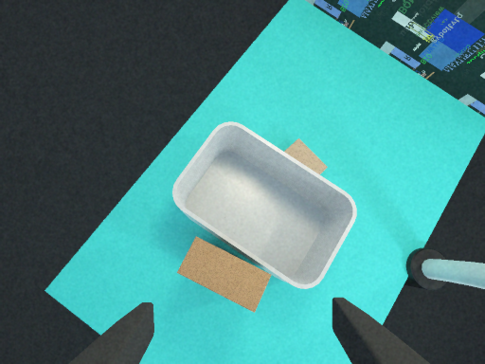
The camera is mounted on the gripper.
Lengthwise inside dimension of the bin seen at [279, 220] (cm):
28.6
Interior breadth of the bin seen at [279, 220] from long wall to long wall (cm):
17.6
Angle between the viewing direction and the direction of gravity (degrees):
13
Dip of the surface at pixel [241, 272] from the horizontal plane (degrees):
0
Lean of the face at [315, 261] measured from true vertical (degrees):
0
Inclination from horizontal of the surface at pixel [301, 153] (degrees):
0
